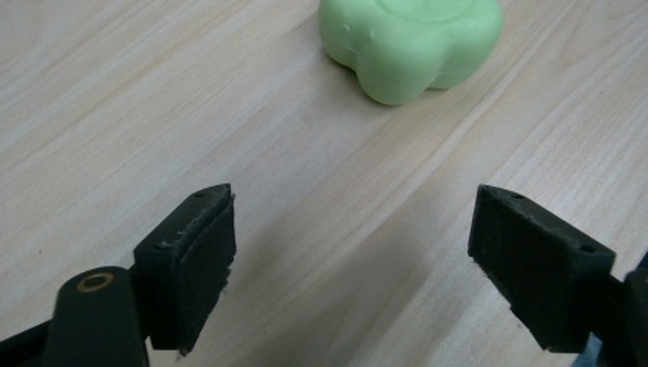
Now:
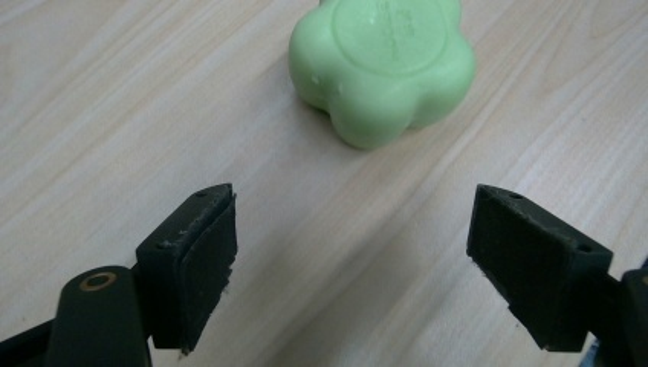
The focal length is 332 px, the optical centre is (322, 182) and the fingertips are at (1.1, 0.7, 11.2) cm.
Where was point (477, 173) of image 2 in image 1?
[498, 135]
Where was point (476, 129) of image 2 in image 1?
[496, 95]
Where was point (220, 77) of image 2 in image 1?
[248, 33]
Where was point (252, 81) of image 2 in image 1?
[279, 40]
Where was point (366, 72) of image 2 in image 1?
[400, 17]
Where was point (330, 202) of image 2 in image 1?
[352, 156]
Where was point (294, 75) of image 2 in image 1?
[323, 30]
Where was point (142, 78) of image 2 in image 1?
[172, 30]
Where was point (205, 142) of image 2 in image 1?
[230, 92]
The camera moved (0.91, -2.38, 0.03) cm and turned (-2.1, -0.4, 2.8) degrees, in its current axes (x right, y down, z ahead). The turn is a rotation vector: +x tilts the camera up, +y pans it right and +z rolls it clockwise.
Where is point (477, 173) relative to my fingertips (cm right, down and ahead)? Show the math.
Same point in image 1: (498, 135)
Lens distortion: small
With the camera's turn undone = (498, 135) rotated by (2.1, 0.4, -2.8) degrees = (499, 114)
Disparity in y = 114 − 173 = -59 px
Pixels from centre = 114 − 182 = -68 px
Depth = (focal length × move down − pixels from centre × move ahead) / disparity = (332 × (-2.38) − (-68) × 0.03) / (-59) = (-790.16 − (-2.04)) / (-59) = -788.12 / (-59) = 13.4 cm
Right of the camera = (x − centre x) × depth / focal length = (477 − 322) × 13.4 / 332 = 6.3 cm
Down from the camera = (y − centre y) × depth / focal length = (173 − 182) × 13.4 / 332 = -0.4 cm
From the fingertips = (right, down, depth) − fingertips = (6.3, -0.4, 13.4) − (1.1, 0.7, 11.2) = (5.2, -1.1, 2.2) cm
Between the fingers? no
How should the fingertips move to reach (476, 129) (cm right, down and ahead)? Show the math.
Same point in image 1: (496, 95)
Lens distortion: small
With the camera's turn undone = (496, 95) rotated by (2.1, 0.4, -2.8) degrees = (496, 73)
Disparity in y = 73 − 129 = -56 px
Pixels from centre = 73 − 182 = -109 px
Depth = (focal length × move down − pixels from centre × move ahead) / disparity = (332 × (-2.38) − (-109) × 0.03) / (-56) = (-790.16 − (-3.27)) / (-56) = -786.89 / (-56) = 14.1 cm
Right of the camera = (x − centre x) × depth / focal length = (476 − 322) × 14.1 / 332 = 6.5 cm
Down from the camera = (y − centre y) × depth / focal length = (129 − 182) × 14.1 / 332 = -2.3 cm
From the fingertips = (right, down, depth) − fingertips = (6.5, -2.3, 14.1) − (1.1, 0.7, 11.2) = (5.4, -3.0, 2.9) cm
Between the fingers? no
